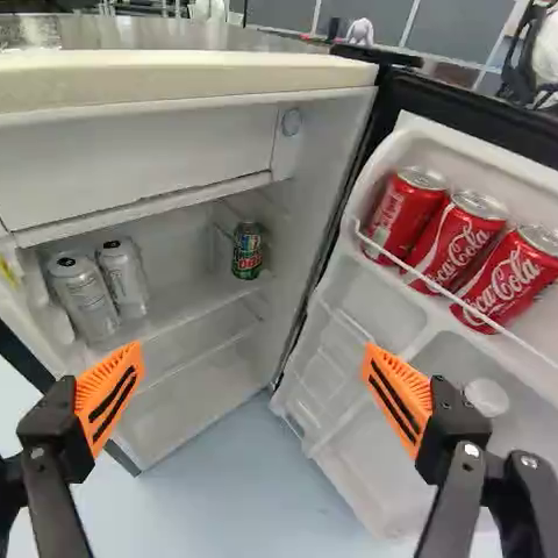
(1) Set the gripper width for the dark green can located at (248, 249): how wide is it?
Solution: approximately 6 centimeters
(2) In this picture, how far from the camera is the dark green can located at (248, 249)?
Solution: approximately 55 centimeters
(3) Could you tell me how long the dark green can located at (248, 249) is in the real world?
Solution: approximately 12 centimeters
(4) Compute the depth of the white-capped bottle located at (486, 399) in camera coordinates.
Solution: approximately 31 centimeters
